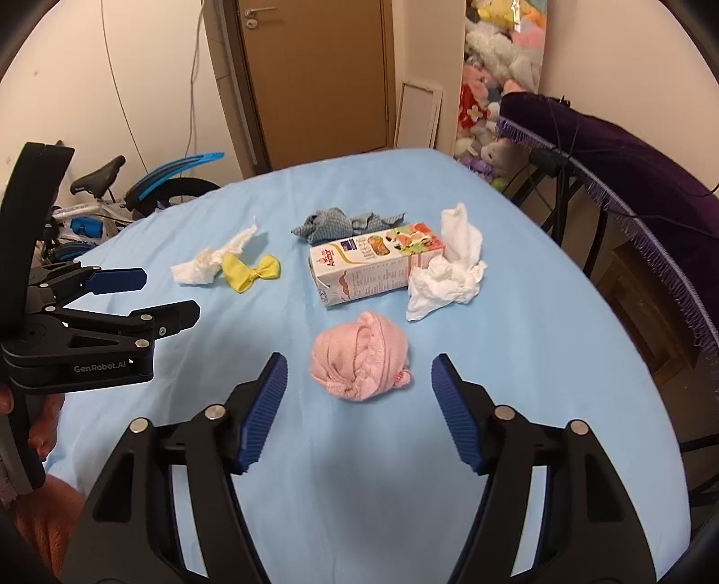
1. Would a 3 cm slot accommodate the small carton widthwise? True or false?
false
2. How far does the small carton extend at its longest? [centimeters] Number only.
12.1
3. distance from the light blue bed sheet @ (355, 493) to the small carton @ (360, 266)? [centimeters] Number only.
18.1
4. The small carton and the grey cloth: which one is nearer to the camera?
small carton
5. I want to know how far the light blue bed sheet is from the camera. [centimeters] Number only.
15.5
